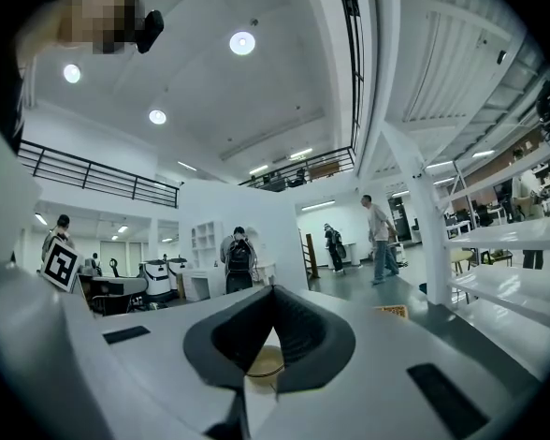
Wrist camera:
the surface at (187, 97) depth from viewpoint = 2.89 metres
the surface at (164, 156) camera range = 4.46 metres
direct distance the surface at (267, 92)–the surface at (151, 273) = 5.71 metres
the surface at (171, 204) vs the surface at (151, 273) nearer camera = the surface at (151, 273)
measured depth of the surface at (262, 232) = 2.90 metres
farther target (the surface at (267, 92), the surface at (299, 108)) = the surface at (299, 108)
